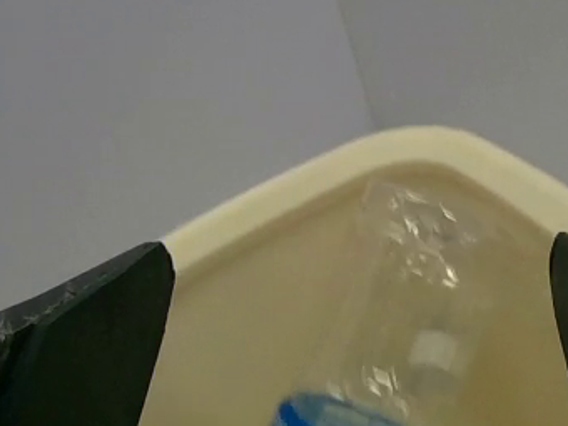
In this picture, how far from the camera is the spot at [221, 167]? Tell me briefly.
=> Somewhere near 0.611 meters.
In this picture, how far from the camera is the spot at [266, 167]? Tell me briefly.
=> Somewhere near 0.638 meters.
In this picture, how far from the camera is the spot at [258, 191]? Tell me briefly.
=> Somewhere near 0.283 meters.
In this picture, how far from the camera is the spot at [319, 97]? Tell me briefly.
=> Somewhere near 0.642 meters.
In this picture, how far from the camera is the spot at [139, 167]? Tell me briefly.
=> Somewhere near 0.568 meters.
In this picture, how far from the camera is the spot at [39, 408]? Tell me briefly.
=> Somewhere near 0.102 meters.
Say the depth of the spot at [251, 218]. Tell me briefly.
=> The spot at [251, 218] sits about 0.280 meters away.
